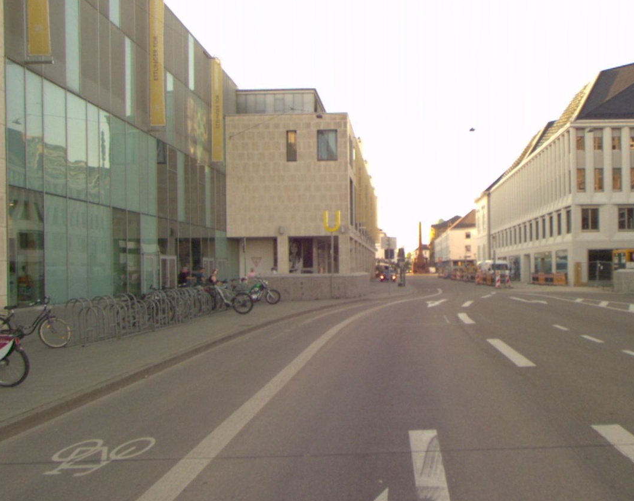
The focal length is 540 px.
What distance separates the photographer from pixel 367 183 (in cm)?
5894

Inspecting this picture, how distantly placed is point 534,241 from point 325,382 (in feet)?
168

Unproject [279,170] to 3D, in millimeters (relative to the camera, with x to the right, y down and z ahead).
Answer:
(-2715, -6362, 44702)

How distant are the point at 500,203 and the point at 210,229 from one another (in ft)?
152

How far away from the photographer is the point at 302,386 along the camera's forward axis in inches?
302

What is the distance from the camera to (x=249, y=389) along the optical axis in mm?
7715

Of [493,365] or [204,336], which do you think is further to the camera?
[204,336]

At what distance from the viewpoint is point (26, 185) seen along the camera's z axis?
864 inches

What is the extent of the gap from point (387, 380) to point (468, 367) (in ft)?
4.68

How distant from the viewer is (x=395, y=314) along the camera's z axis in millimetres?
17835

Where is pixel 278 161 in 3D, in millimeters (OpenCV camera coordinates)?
(-2744, -7056, 44728)

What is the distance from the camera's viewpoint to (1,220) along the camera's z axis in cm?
1569

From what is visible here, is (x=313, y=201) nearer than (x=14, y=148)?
No

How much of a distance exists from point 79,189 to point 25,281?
5714mm

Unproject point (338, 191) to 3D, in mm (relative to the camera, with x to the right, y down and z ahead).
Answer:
(2001, -4736, 43894)

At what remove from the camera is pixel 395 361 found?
355 inches

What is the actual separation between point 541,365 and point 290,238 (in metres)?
37.1

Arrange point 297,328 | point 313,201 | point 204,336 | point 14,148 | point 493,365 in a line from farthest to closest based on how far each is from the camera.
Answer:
1. point 313,201
2. point 14,148
3. point 297,328
4. point 204,336
5. point 493,365

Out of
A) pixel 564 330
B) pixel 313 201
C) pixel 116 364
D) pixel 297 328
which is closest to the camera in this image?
pixel 116 364

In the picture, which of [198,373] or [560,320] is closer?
[198,373]

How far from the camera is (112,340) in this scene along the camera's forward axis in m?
13.7

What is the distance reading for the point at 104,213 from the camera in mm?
27118

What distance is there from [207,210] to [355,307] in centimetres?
2627
